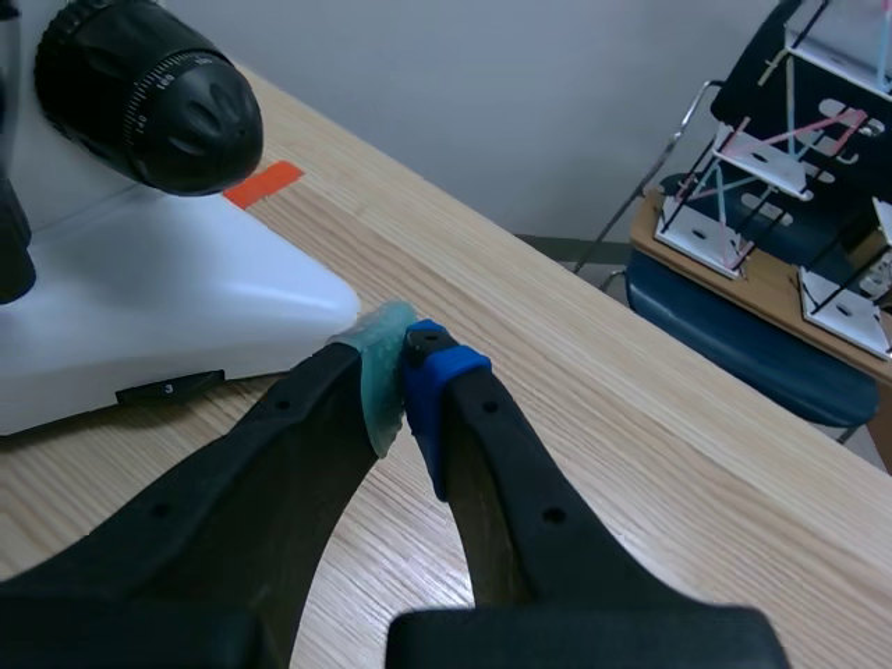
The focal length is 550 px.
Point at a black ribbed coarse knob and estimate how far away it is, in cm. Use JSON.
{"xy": [105, 77], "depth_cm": 16.0}
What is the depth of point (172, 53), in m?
0.16
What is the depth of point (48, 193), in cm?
19.9
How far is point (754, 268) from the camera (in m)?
1.08
